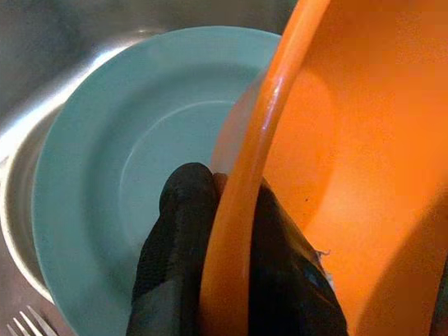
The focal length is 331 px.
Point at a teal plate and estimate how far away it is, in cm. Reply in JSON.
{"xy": [110, 165], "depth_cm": 20.7}
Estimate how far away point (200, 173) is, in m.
0.087
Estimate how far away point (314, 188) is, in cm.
15.1
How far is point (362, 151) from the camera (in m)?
0.155
